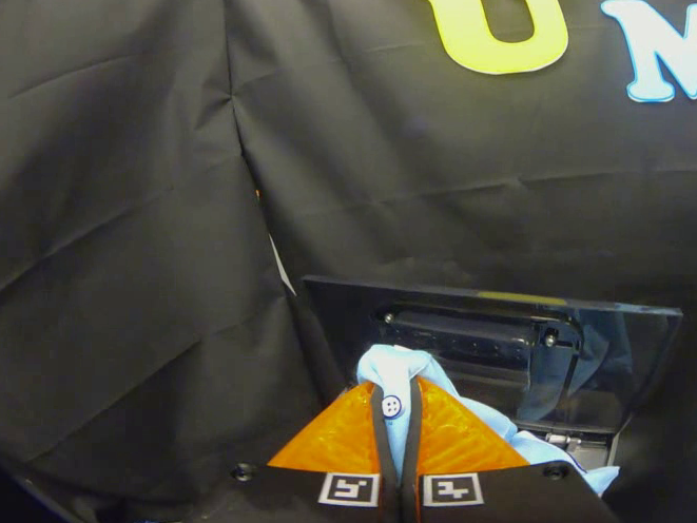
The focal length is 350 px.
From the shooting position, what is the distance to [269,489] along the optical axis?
0.206 ft

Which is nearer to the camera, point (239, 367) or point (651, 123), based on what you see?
point (651, 123)

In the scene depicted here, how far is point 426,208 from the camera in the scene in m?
0.76

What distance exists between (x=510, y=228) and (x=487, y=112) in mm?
304

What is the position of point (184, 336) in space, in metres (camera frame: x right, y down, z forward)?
(-0.363, 0.187, 0.677)

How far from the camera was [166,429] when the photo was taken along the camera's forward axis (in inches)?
25.00

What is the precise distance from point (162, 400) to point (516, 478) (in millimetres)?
799

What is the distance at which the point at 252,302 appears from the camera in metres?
0.77

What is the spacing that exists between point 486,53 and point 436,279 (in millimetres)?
625

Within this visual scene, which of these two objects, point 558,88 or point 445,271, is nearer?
point 558,88

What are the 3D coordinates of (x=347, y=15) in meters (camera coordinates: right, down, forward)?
(-0.033, -0.628, 0.587)

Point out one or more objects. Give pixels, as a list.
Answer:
- light blue garment [395, 372]

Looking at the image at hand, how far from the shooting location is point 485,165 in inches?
26.48

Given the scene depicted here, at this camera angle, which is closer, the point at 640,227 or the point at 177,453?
the point at 640,227

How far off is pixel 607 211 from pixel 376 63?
0.64 m

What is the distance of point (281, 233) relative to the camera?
813 millimetres

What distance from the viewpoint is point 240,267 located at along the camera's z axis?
751 millimetres

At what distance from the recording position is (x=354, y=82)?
0.66 meters
